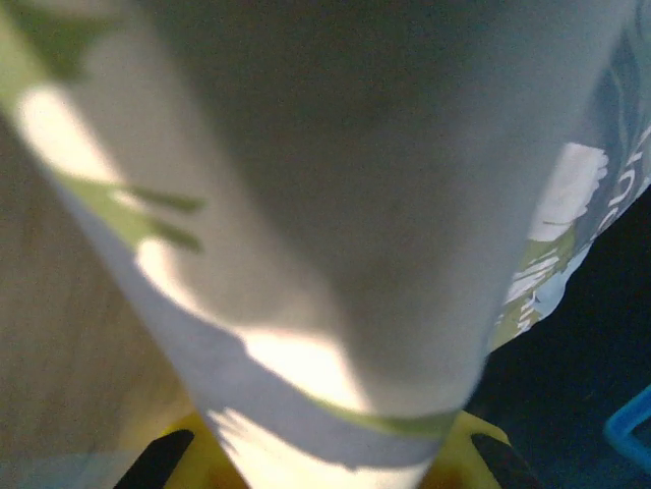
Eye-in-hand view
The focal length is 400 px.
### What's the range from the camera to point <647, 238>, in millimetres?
Looks like 292 mm.

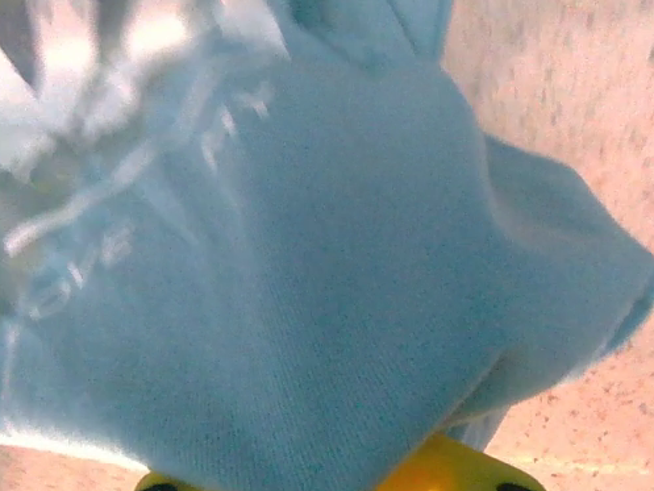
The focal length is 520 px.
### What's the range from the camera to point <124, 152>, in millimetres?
Looks like 244 mm.

